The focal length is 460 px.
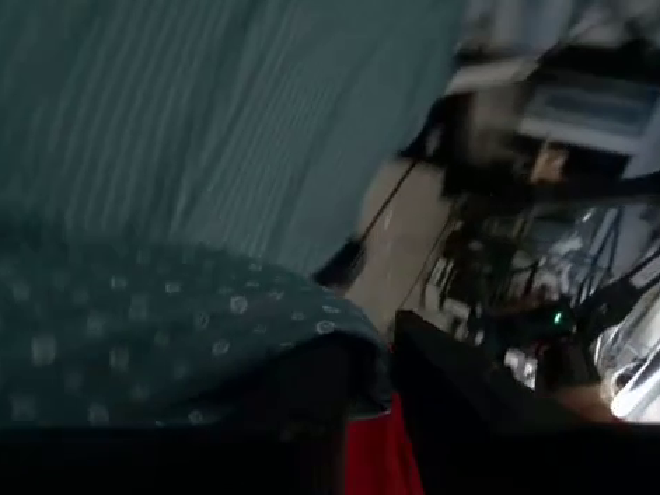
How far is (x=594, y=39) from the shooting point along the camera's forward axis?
1.740 ft

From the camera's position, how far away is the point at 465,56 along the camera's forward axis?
598 millimetres

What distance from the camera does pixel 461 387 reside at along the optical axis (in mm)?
67

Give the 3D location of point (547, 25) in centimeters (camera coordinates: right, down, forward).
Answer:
(25.9, -26.4, 53.5)

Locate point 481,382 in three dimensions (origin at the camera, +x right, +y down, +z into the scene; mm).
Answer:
(23, 21, 69)

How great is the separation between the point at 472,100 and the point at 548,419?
699mm

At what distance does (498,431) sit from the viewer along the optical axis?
0.179ft

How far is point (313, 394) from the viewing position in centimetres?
6.5

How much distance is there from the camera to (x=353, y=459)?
0.593 m

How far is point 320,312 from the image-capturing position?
0.332 ft

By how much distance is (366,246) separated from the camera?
1.270 feet

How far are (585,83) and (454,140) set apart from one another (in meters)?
0.217

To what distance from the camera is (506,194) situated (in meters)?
0.768

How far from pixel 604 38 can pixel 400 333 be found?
594 mm

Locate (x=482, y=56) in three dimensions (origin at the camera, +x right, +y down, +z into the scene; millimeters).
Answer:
(200, -249, 590)
